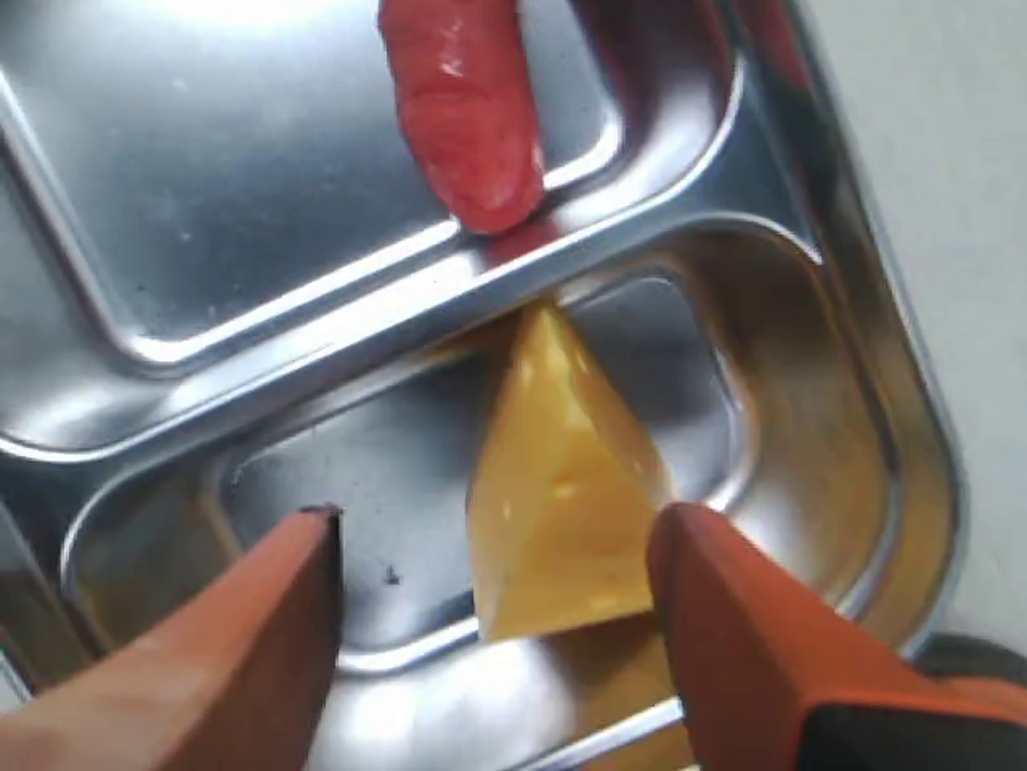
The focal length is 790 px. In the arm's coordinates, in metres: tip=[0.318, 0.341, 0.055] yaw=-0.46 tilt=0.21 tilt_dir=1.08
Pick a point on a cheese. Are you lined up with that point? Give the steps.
Cheese: pixel (560, 484)
Spot straight below the gripper: (505, 515)
Gap right in the image ≈ 0.009 m
Gap up in the image ≈ 0.007 m
Image right, in the arm's axes = (cos(yaw), sin(yaw)) = (cos(-0.46), sin(-0.46)) = (0.896, -0.444)
Image up, in the arm's axes = (-sin(yaw), cos(yaw)) = (0.444, 0.896)
Move = gap right × image right + gap up × image up = 0.009 × (0.896, -0.444) + 0.007 × (0.444, 0.896) = (0.011, 0.002) m
Target = tip + move = (0.318, 0.341) + (0.011, 0.002) = (0.329, 0.343) m
Distance to move = √(0.011² + 0.002²) = 0.011 m
Lined up (within 0.02 m)? 0.011 < 0.02, so yes
